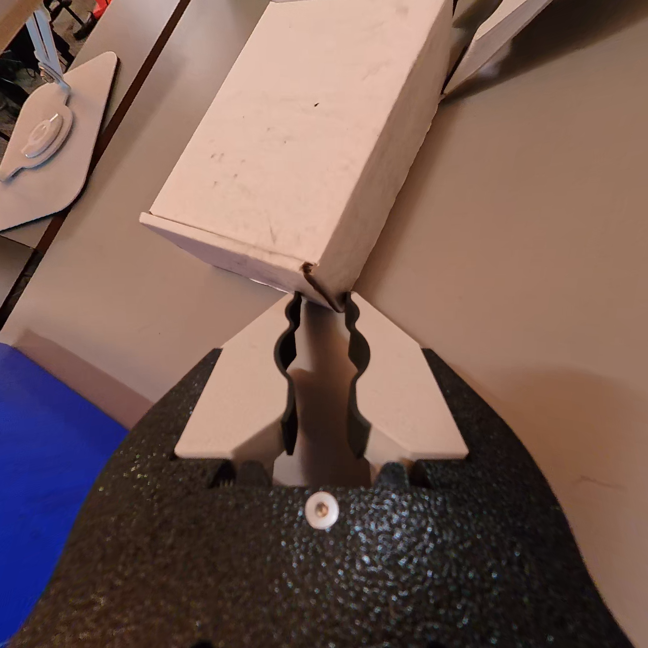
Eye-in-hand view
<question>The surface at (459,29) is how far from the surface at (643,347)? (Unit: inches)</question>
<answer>8.6in</answer>
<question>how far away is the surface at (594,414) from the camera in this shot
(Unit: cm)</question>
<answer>Depth: 10.9cm.</answer>
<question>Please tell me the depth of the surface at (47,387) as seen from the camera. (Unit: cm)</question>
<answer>Approximately 18.3cm.</answer>
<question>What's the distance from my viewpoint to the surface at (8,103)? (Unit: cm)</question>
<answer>It's 218.3cm away.</answer>
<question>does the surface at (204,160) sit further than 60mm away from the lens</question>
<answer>yep</answer>
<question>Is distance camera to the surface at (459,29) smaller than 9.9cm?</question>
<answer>nope</answer>
